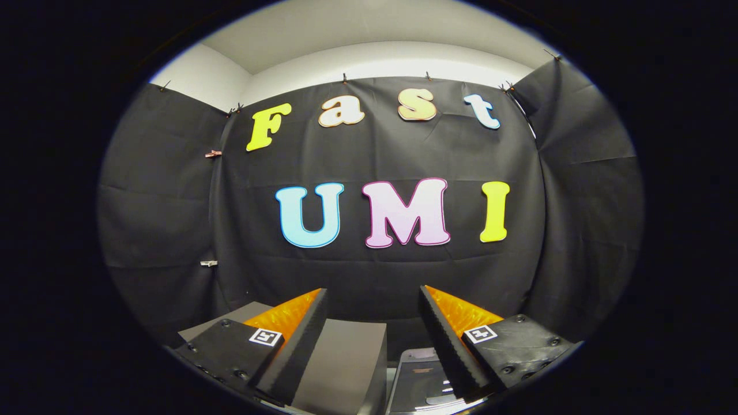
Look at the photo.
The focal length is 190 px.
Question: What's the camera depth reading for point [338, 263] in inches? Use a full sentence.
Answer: Along the camera's viewing axis, point [338, 263] is 31.8 inches out.

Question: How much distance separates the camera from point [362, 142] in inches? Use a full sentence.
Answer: From the lens, point [362, 142] is about 32.5 inches away.

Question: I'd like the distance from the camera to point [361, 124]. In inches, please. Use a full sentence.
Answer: Point [361, 124] has a depth from the camera of 32.7 inches.

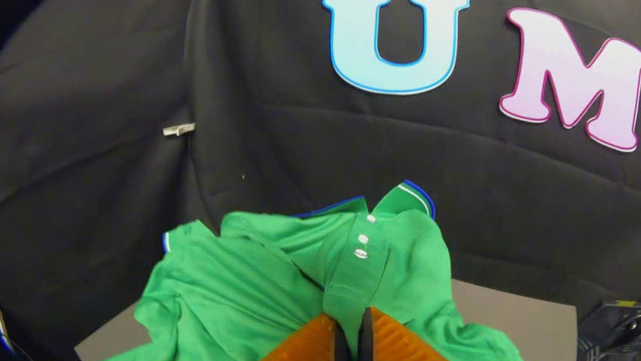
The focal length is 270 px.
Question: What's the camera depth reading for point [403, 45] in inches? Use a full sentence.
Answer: Along the camera's viewing axis, point [403, 45] is 21.1 inches out.

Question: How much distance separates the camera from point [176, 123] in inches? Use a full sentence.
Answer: From the lens, point [176, 123] is about 32.0 inches away.

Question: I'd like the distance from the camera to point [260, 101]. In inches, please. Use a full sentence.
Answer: Point [260, 101] has a depth from the camera of 30.7 inches.

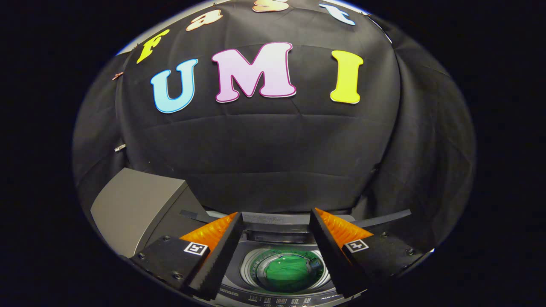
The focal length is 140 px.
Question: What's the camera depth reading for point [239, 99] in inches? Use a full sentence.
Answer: Along the camera's viewing axis, point [239, 99] is 21.6 inches out.

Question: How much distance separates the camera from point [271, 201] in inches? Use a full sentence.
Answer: From the lens, point [271, 201] is about 35.4 inches away.

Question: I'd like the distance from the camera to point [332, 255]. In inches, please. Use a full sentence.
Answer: Point [332, 255] has a depth from the camera of 2.7 inches.

